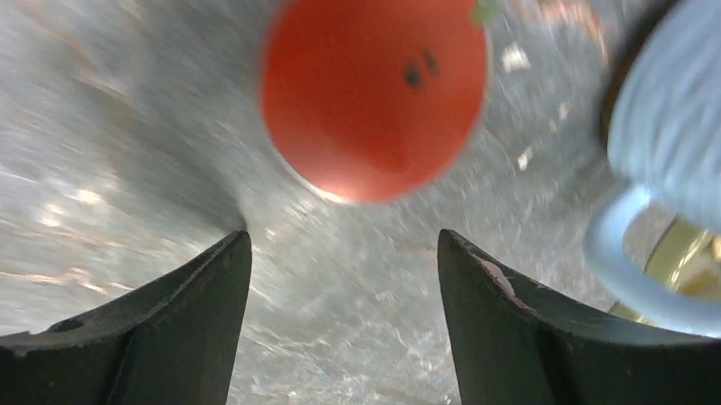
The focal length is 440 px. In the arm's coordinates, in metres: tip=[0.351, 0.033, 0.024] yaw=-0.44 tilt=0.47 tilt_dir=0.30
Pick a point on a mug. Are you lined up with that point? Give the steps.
Mug: at (689, 119)
Where the gripper would land: (327, 215)
Offset right in the image ≈ 0.110 m
Offset up in the image ≈ 0.039 m
Image right, in the arm's axes = (cos(yaw), sin(yaw)) = (cos(-0.44), sin(-0.44)) = (0.905, -0.426)
Image up, in the arm's axes = (-sin(yaw), cos(yaw)) = (0.426, 0.905)
Move = offset right × image right + offset up × image up = 0.110 × (0.905, -0.426) + 0.039 × (0.426, 0.905) = (0.116, -0.012) m
New position = tip + move = (0.351, 0.033) + (0.116, -0.012) = (0.467, 0.021) m
Distance to move = √(0.116² + (-0.012)²) = 0.117 m
Lined up (within 0.02 m)? 0.117 ≥ 0.02, so no
